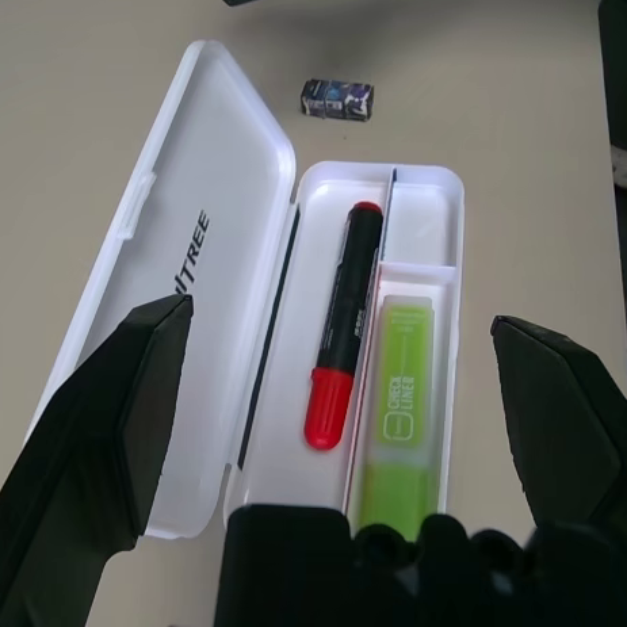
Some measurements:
Tell me the distance between the camera and the lid @ <199, 221>.
=> Approximately 23.0 centimeters.
To grasp the marker @ <347, 314>, what opening width is needed?
=> Maybe 1.8 centimeters.
What's the as-the-crow-flies distance from the marker @ <347, 314> to the lid @ <199, 221>?
=> Approximately 7.8 centimeters.
